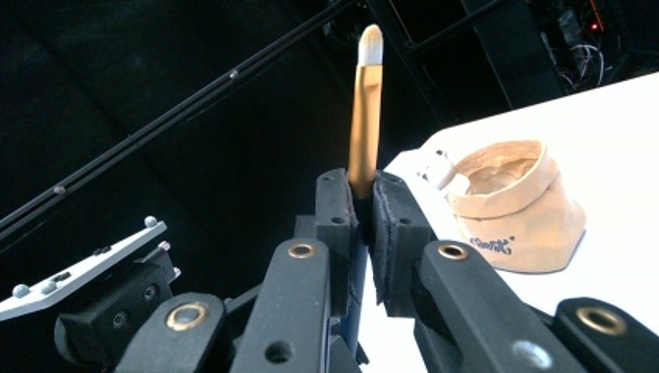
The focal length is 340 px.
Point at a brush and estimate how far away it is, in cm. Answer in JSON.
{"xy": [364, 132], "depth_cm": 9.4}
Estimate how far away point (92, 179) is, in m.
0.991
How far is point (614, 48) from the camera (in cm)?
153.3
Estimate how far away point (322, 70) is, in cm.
131.7
